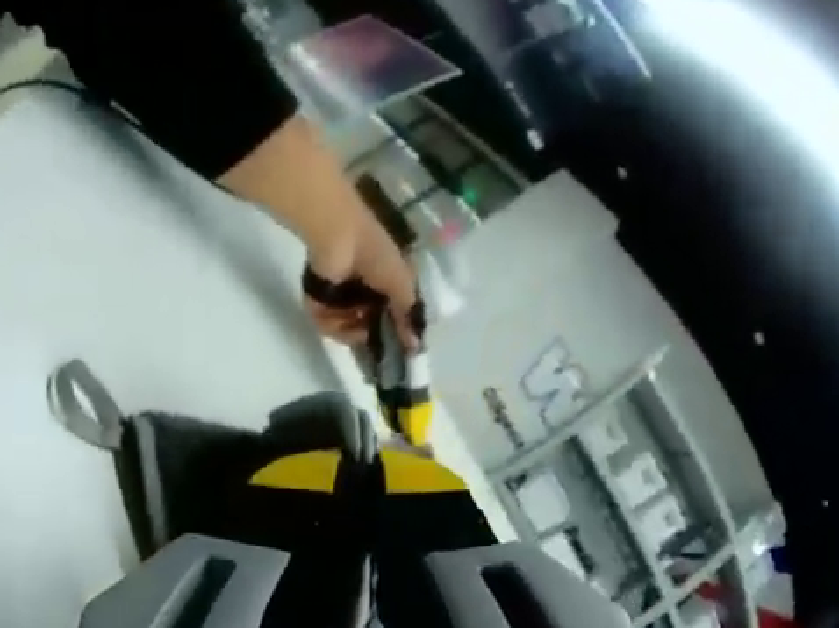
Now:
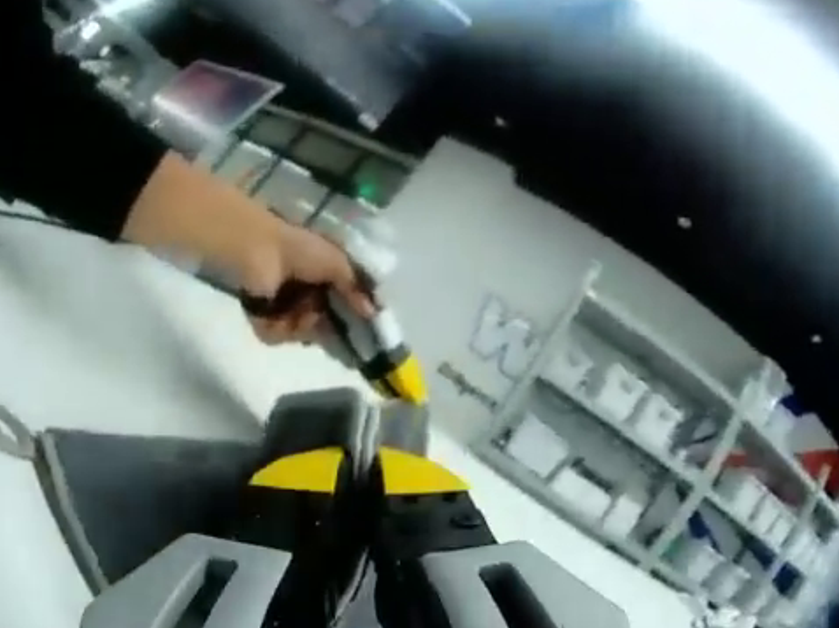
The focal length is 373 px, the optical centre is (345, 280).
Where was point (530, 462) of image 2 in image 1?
[532, 513]
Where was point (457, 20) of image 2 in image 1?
[638, 68]
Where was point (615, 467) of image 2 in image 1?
[602, 549]
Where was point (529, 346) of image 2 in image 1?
[575, 402]
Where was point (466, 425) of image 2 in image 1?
[488, 452]
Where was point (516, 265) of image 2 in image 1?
[590, 319]
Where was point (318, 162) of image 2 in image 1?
[432, 151]
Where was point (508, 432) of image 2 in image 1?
[523, 477]
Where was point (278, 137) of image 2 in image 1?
[402, 116]
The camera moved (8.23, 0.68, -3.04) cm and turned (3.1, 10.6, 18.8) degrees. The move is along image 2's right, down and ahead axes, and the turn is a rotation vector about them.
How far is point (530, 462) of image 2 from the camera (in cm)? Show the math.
Match in image 1: (532, 513)
Lens distortion: too large to triangulate
Depth ≈ 209.3 cm
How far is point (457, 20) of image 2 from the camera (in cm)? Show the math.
Match in image 1: (638, 68)
Lens distortion: too large to triangulate
Depth ≈ 61.7 cm
